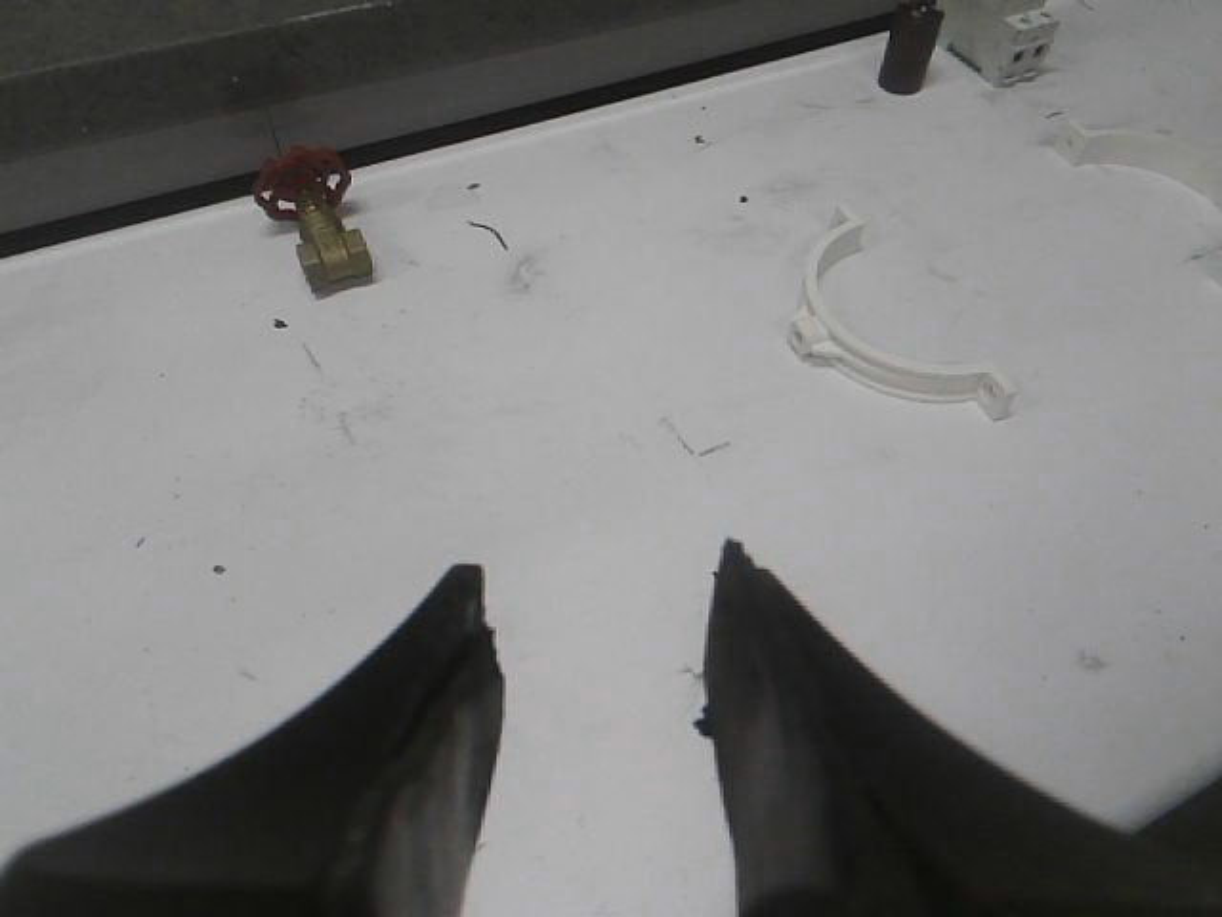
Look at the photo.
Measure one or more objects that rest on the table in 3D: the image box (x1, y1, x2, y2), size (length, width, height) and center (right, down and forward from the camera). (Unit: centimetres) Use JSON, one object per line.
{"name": "white curved plastic part", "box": [789, 208, 1018, 420], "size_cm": [13.9, 7.5, 1.9], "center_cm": [12.7, -6.3, 46.7]}

